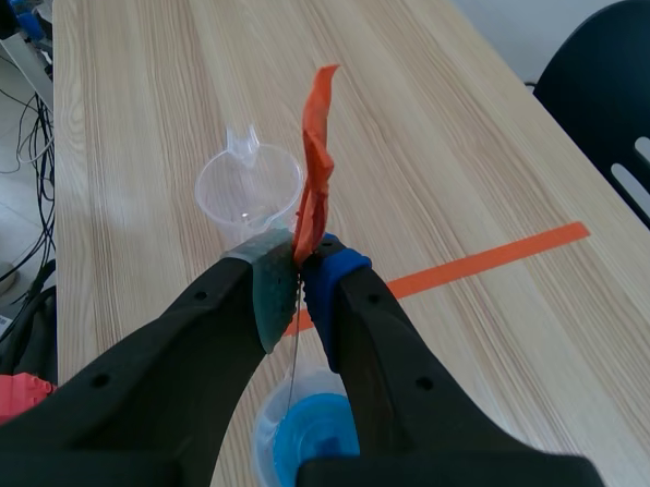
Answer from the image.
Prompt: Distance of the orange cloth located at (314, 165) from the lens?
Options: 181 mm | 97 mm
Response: 97 mm

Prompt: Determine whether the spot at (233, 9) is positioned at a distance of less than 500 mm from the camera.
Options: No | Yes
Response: No

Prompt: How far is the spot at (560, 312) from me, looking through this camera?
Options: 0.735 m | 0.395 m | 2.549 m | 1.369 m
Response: 0.395 m

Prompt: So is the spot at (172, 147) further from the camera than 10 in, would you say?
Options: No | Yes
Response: Yes

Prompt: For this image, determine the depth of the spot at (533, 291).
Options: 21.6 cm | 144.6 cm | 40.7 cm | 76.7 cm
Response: 40.7 cm

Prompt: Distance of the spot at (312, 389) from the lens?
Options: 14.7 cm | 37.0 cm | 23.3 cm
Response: 37.0 cm

